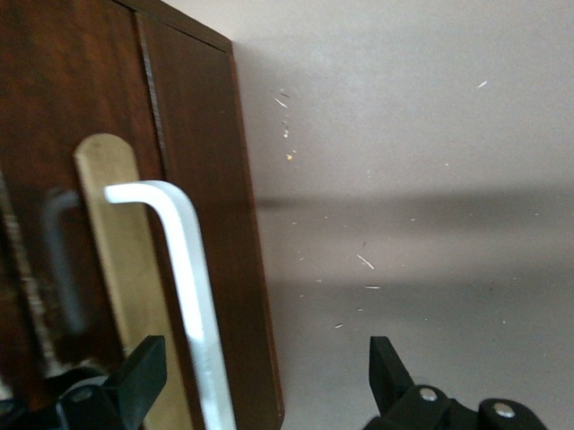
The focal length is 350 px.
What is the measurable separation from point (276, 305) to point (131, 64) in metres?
0.227

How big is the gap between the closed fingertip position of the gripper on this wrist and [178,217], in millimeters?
77

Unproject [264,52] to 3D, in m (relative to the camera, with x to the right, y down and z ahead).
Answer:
(-0.020, -0.127, 0.263)

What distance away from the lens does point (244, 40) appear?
0.265 meters

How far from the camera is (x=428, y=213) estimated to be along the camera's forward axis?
0.260m

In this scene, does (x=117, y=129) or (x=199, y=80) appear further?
(x=199, y=80)

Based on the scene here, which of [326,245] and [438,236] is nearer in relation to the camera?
[438,236]

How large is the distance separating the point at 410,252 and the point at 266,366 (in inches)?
6.21

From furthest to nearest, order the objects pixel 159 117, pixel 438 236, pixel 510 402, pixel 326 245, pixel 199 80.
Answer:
1. pixel 326 245
2. pixel 438 236
3. pixel 199 80
4. pixel 159 117
5. pixel 510 402

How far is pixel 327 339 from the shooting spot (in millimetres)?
311

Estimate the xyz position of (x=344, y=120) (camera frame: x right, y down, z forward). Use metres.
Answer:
(0.041, -0.074, 0.260)

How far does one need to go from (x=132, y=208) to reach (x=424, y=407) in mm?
134

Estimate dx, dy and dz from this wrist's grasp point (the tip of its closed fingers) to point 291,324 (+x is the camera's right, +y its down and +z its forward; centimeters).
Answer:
(1.1, 3.5, 15.4)

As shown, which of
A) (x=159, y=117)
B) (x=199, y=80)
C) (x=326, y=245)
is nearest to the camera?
(x=159, y=117)

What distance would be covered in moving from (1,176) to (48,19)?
0.197 feet

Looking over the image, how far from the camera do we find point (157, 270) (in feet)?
0.541

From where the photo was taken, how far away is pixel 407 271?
276 mm

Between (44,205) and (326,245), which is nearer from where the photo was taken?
(44,205)

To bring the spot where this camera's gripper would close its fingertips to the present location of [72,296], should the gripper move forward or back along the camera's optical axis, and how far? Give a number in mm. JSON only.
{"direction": "back", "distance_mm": 39}

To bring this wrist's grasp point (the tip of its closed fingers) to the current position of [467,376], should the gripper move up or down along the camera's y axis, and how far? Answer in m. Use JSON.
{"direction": "down", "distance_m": 0.068}

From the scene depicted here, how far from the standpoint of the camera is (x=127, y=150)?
0.503 feet

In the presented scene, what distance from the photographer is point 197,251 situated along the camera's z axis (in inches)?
5.66

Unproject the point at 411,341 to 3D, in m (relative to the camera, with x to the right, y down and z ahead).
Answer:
(0.102, 0.103, 0.290)

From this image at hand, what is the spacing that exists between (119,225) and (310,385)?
0.845 feet

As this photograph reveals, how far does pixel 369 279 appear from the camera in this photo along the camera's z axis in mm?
286

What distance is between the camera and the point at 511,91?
22.6 centimetres

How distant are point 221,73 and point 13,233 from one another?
7.15 inches
